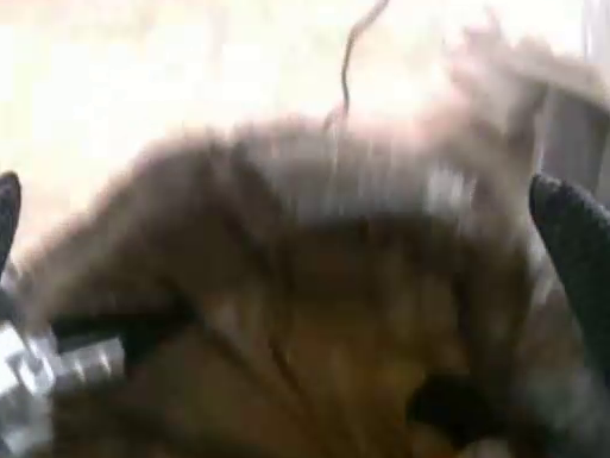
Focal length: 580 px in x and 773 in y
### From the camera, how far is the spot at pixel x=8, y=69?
132 centimeters.

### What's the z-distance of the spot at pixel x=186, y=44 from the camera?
140 centimeters.

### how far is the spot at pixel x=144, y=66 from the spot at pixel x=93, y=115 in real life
19 centimeters.

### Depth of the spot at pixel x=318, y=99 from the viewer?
126 centimeters.

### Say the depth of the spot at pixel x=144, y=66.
133 centimeters.

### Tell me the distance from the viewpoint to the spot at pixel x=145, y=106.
122 centimeters.

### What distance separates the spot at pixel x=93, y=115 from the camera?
120 centimeters.

